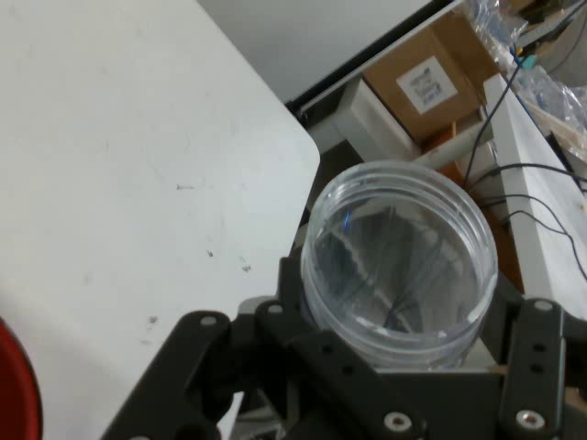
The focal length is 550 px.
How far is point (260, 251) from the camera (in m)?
0.58
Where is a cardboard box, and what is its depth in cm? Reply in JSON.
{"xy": [431, 79], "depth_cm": 121.0}
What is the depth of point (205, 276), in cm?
50.7
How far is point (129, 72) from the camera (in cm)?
54.2
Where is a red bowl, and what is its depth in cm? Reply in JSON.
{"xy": [14, 385], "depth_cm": 29.5}
